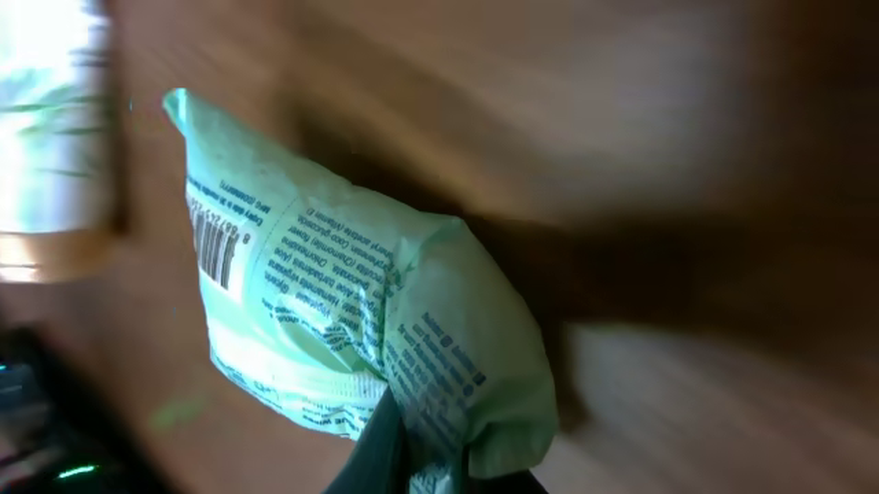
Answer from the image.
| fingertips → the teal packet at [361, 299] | 29 mm. |
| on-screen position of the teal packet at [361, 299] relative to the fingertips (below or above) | Above. |
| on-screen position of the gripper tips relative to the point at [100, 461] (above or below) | Above. |
